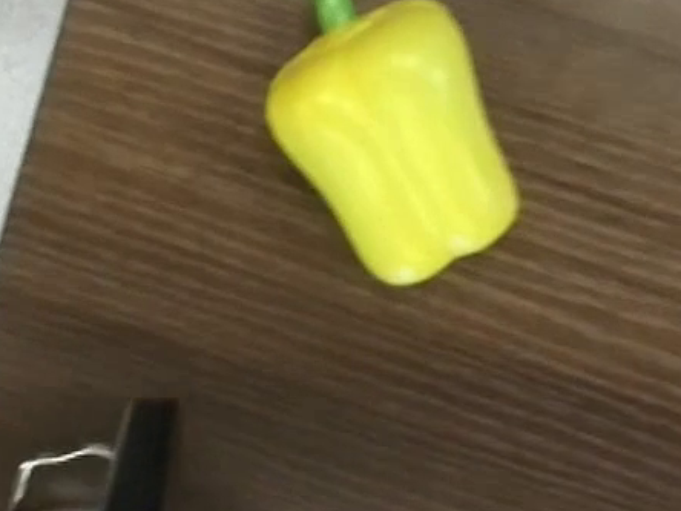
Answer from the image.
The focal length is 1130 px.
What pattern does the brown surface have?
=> It has a streaky wood-grain pattern.
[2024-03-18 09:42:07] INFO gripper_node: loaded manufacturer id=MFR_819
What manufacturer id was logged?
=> MFR_819
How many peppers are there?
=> One.
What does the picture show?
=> A yellow bell pepper with a green stem lies on a dark brown wood-grain surface, with part of a black and metallic object at the lower left.
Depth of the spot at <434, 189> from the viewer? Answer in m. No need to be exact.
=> 0.24
